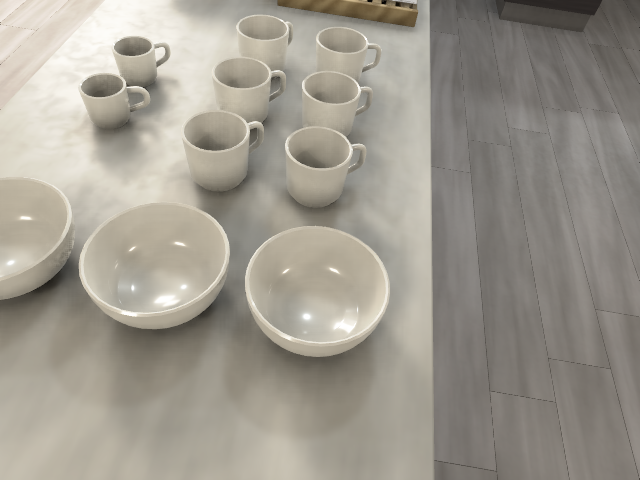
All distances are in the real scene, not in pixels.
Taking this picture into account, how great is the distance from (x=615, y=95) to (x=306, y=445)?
9.236 ft

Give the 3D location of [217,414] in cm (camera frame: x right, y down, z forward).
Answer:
(-9.0, 15.3, 43.1)

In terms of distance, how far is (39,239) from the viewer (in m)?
0.524

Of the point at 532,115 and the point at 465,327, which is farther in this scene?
the point at 532,115

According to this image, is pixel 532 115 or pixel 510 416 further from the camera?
pixel 532 115

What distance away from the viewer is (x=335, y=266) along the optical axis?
20.60 inches

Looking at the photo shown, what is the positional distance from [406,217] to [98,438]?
0.399 meters

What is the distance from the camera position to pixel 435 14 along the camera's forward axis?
2.978 m

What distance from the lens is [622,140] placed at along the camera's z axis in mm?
2323

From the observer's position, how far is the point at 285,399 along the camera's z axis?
0.445 metres

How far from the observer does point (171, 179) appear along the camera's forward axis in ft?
1.996

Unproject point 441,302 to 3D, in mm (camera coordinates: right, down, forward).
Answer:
(404, 208, 1638)

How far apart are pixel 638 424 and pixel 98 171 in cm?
157.8

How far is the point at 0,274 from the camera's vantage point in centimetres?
49.4

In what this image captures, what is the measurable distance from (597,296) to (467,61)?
4.934ft

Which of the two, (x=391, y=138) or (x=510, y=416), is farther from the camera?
(x=510, y=416)

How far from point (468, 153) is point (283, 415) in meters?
1.924

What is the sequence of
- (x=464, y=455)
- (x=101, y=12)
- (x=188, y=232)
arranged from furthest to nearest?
(x=464, y=455)
(x=101, y=12)
(x=188, y=232)

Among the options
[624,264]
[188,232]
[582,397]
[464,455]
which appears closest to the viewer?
[188,232]

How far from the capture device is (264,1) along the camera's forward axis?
0.930 meters

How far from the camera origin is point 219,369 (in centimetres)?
45.7

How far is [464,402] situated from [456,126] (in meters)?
1.324

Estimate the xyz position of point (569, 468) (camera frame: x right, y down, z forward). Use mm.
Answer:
(674, 617, 1331)
